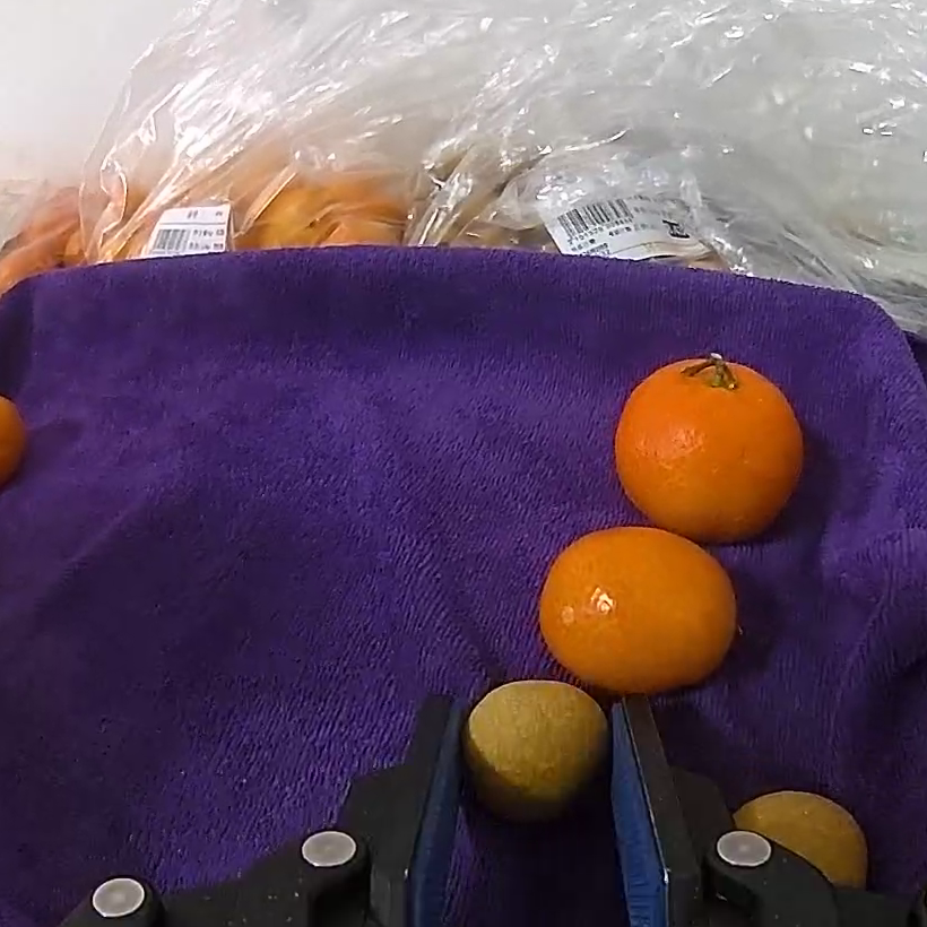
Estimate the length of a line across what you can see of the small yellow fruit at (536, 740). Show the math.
Physical span ≈ 2.4 cm
Opposite edges: (530, 679), (544, 820)
Apparent span = √((544 − 530)² + (820 − 679)²) = 142 px
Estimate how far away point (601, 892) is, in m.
0.11
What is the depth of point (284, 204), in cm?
23.5
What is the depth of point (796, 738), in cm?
12.1
